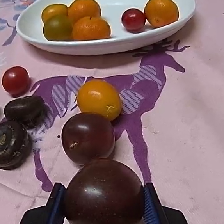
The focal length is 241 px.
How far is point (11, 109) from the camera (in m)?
0.204
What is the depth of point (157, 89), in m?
0.220
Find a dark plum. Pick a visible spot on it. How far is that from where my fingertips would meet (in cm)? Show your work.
Where the fingertips would meet: at (106, 195), depth: about 12.9 cm
Dark plum: at (103, 201), depth: about 10.0 cm
Ahead = object depth - fingertip depth = 10.0 - 12.9 = -2.9 cm
Right of the fingertips: about -0.2 cm
Down from the fingertips: about -0.5 cm
Total distance = sqrt(ahead^2 + right^2 + down^2) = sqrt((-2.9)^2 + (-0.2)^2 + (-0.5)^2) = 2.9 cm
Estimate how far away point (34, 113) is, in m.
0.207
